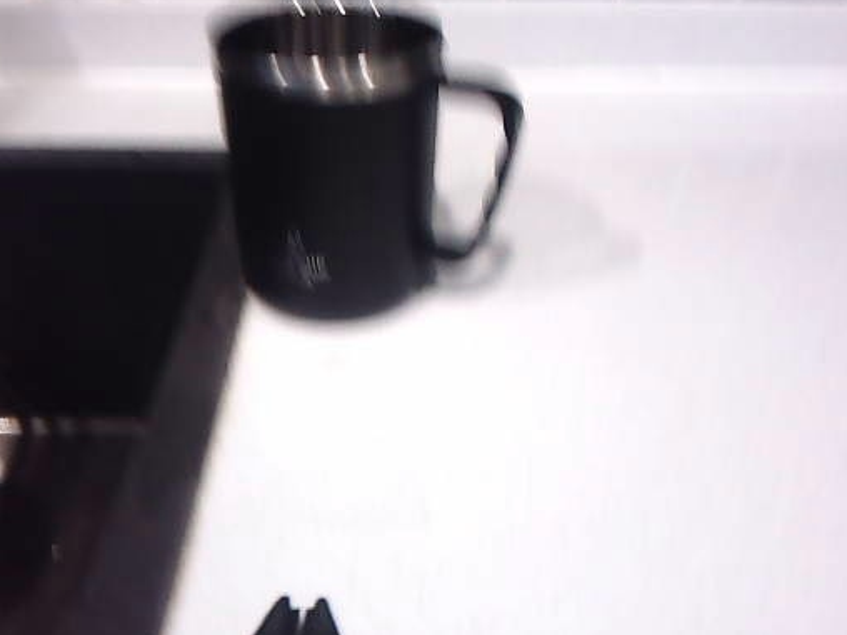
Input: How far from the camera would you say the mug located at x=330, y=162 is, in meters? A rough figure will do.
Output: About 0.26m from the camera.
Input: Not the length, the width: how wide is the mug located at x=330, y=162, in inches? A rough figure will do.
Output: The mug located at x=330, y=162: about 4in.
